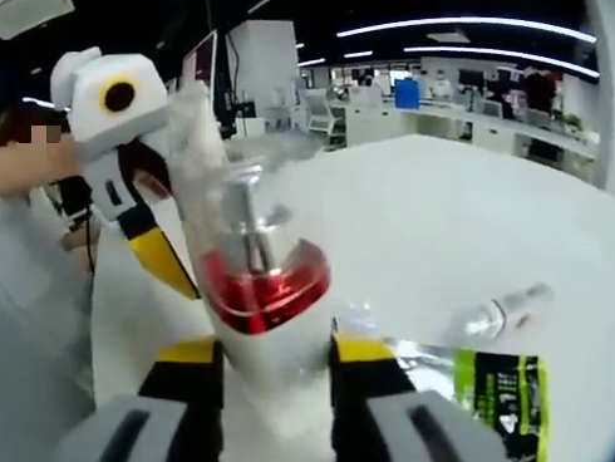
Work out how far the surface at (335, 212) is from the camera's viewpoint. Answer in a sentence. The distance from the camera to the surface at (335, 212) is 402 millimetres.
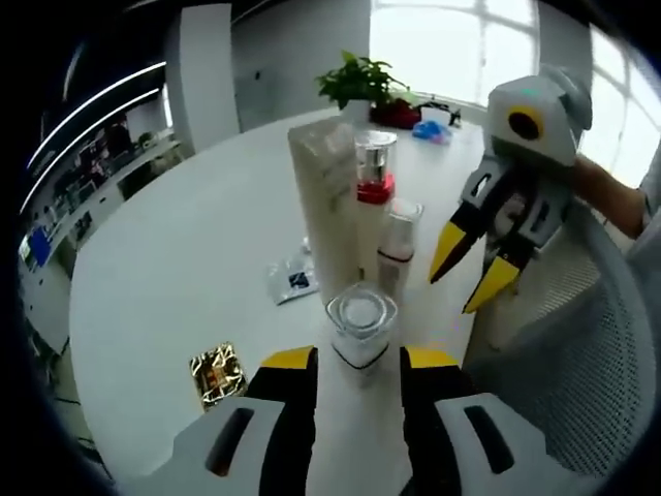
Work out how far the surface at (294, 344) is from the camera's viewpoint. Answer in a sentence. The distance from the camera to the surface at (294, 344) is 202 millimetres.
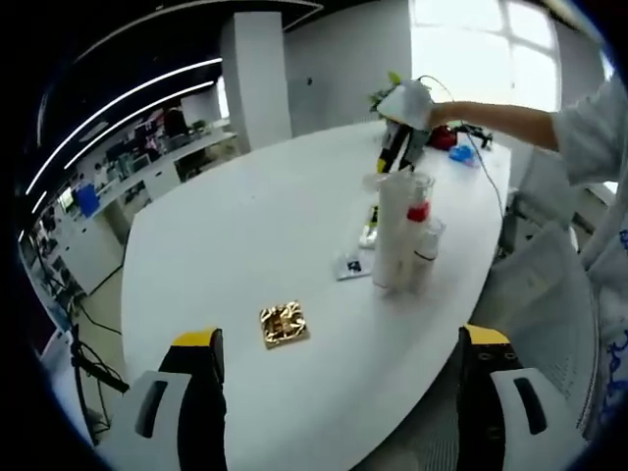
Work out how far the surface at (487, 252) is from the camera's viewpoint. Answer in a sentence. The distance from the camera to the surface at (487, 252) is 340 millimetres.
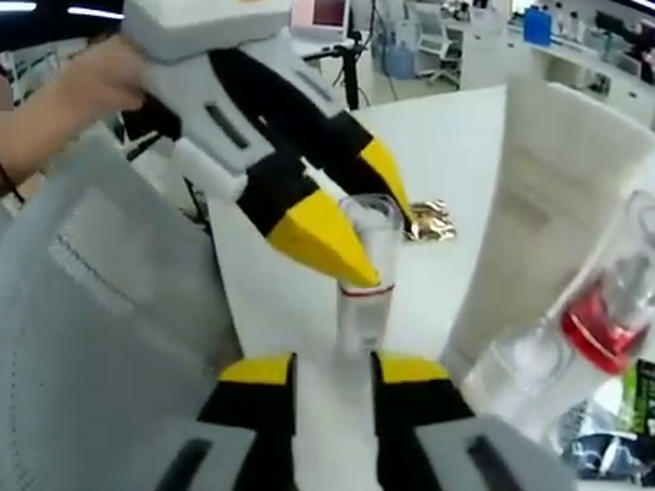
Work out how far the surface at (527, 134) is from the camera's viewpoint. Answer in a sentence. The distance from the camera to the surface at (527, 134) is 84 millimetres.
